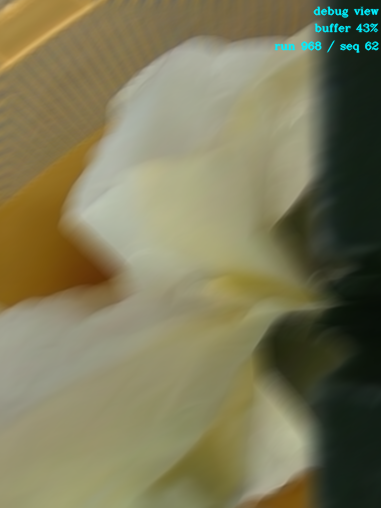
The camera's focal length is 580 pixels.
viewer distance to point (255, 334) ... 3.7 inches.
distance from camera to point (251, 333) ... 3.7 inches.
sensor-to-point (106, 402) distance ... 3.5 inches.
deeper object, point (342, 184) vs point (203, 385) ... Point (203, 385).
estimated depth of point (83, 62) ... 9.9 inches.
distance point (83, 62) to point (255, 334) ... 7.6 inches.
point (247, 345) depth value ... 3.7 inches.
